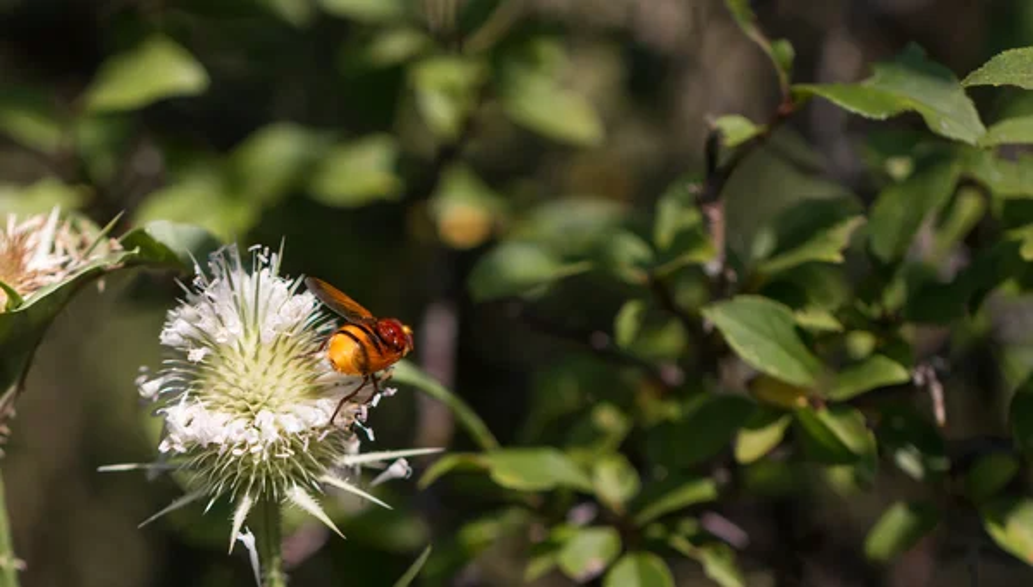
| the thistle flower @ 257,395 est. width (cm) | 4 |
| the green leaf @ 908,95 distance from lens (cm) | 22 |
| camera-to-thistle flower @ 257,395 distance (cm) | 23 |
